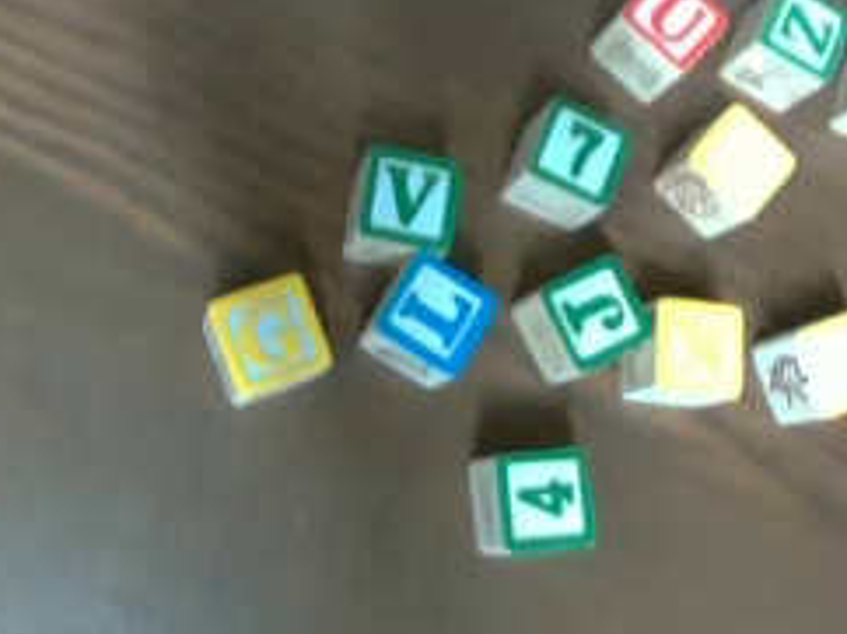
What displacement of the block at pixel <264, 327>, in camera-frame left/right, up/down and forward/back, would make it coincide with the yellow cube at pixel <684, 369>? (in inches)
Answer: Right 5.2 inches, then down 0.5 inches, then forward 1.1 inches
Going by the image alone, is the yellow cube at pixel <684, 369> on the right or the left of the blue-lettered cube at pixel <435, 313>?
Answer: Right
Is the block at pixel <264, 327> less than 0.8 inches wide? Reply YES or NO.
Answer: NO
Is the blue-lettered cube at pixel <435, 313> under 2 inches wide? Reply YES or NO.
Answer: YES
